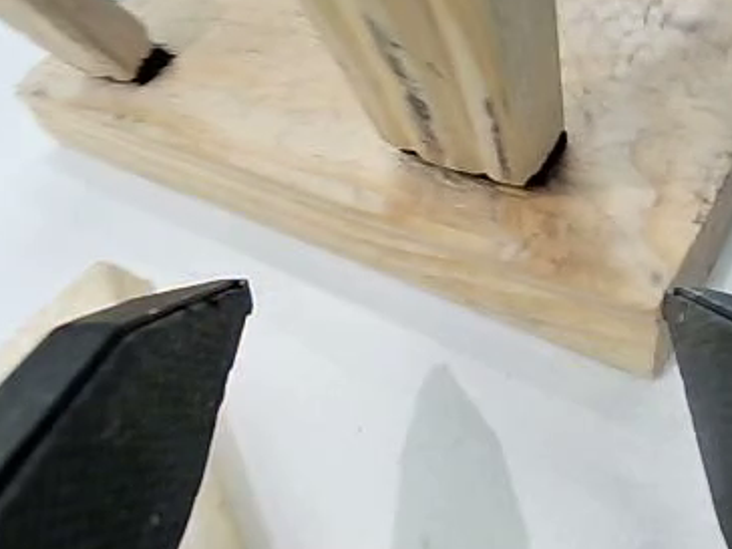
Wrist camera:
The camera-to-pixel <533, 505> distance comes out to 11 centimeters.
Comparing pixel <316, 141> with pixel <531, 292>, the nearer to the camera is pixel <531, 292>.
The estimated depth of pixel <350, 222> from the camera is 14 centimeters.
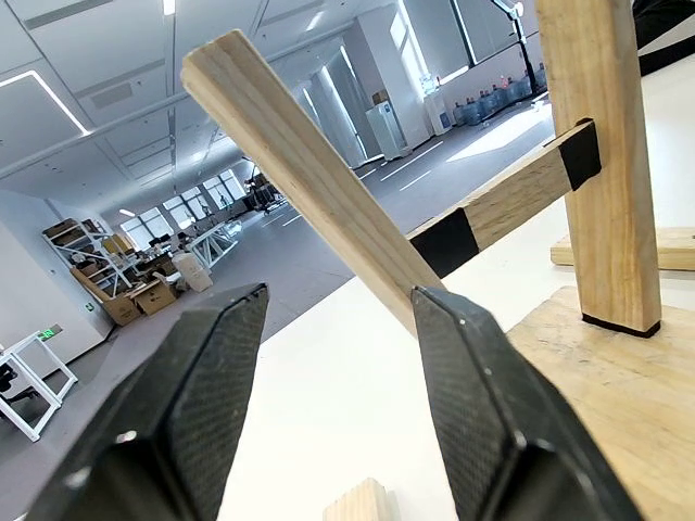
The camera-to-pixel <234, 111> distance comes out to 10 centimeters.
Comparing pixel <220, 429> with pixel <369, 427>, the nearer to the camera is pixel <220, 429>.
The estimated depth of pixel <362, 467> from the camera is 23 centimeters.
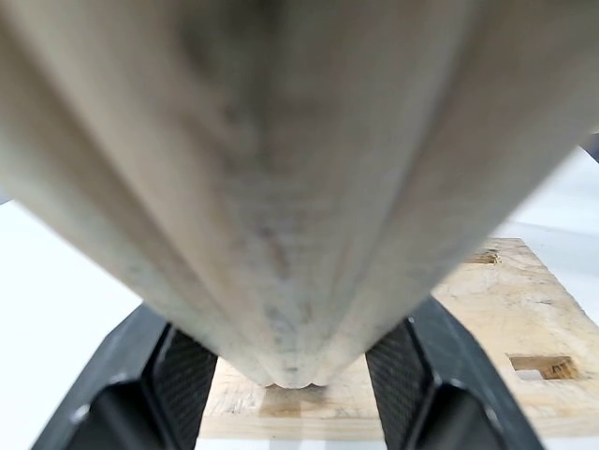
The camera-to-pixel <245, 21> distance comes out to 2 centimeters.
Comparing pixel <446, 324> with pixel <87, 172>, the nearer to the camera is pixel <87, 172>.
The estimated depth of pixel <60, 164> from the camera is 3 centimeters.
